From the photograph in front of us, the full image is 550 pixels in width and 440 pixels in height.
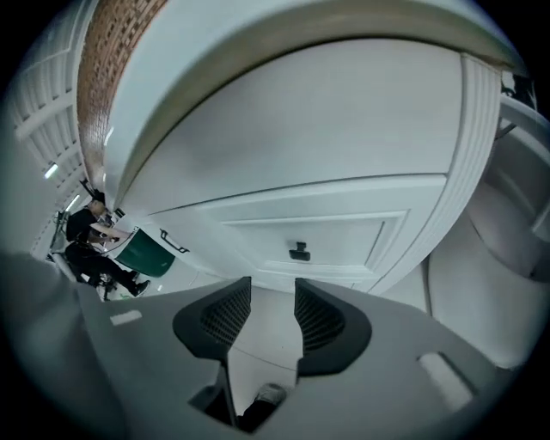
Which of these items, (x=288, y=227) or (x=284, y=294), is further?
(x=284, y=294)

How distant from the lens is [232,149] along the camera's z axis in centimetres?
10.6

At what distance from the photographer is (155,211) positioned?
0.850 feet

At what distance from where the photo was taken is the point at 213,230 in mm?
225

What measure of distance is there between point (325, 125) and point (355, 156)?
3.3 cm

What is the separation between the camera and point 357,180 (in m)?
0.096

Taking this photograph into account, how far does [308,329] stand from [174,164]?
22.2 cm

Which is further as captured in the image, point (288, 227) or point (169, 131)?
point (288, 227)

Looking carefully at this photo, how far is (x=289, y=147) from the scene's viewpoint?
3.70 inches

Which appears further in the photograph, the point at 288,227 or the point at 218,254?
the point at 218,254

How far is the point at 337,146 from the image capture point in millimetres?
83

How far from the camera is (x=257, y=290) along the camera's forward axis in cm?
64.6

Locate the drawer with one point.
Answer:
[344,236]

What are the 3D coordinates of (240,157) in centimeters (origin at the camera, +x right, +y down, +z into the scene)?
(-3.1, -5.3, 11.1)

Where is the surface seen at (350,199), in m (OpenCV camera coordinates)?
(0.071, -0.015, 0.110)

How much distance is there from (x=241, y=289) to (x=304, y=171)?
0.107m

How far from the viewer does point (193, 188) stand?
15.9 centimetres

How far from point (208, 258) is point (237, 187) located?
1.149 feet

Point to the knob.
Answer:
(300,252)
